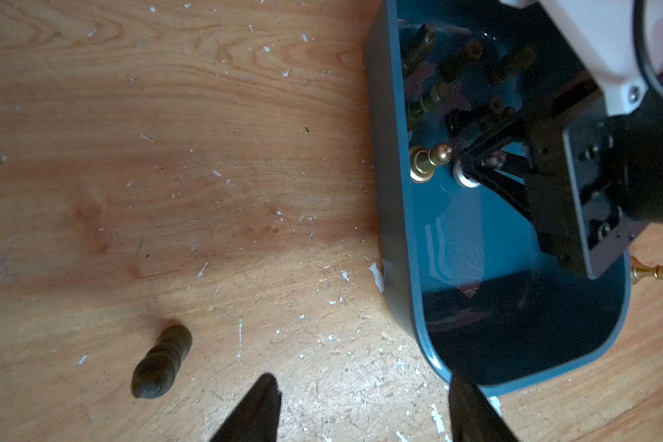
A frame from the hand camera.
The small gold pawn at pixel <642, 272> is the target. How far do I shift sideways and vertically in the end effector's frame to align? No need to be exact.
The sideways and vertical offset from the gripper's axis to the small gold pawn at pixel <642, 272> is 0.26 m to the right and 0.09 m down.
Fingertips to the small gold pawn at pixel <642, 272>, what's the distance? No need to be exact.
Measured at the fingertips, my distance to the small gold pawn at pixel <642, 272> is 0.32 m.
